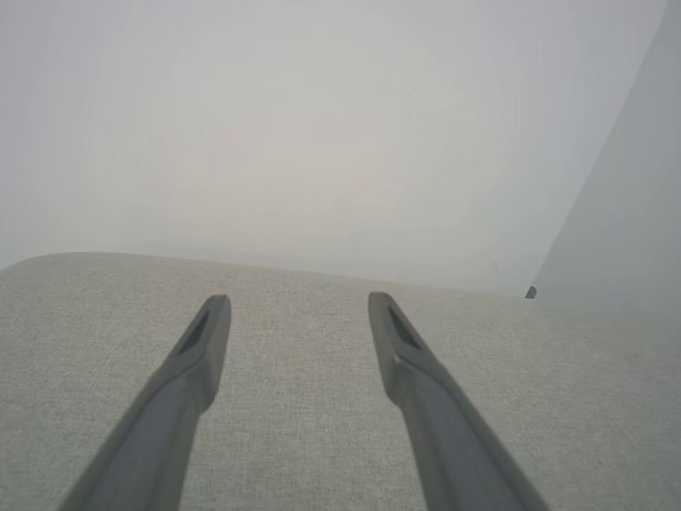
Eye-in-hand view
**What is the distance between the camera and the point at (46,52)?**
41 centimetres

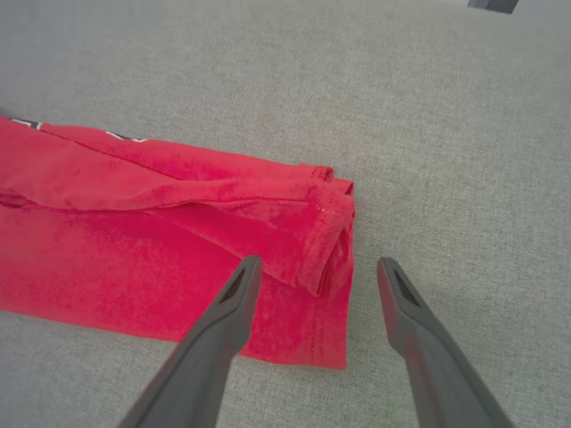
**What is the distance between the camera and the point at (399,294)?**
9 centimetres

